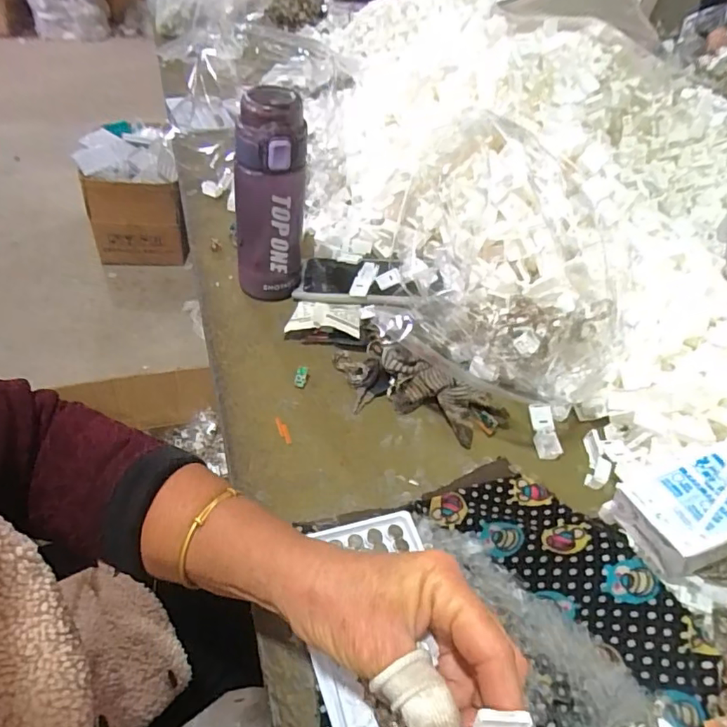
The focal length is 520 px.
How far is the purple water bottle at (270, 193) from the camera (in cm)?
53.2
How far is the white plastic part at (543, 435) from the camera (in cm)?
49.9
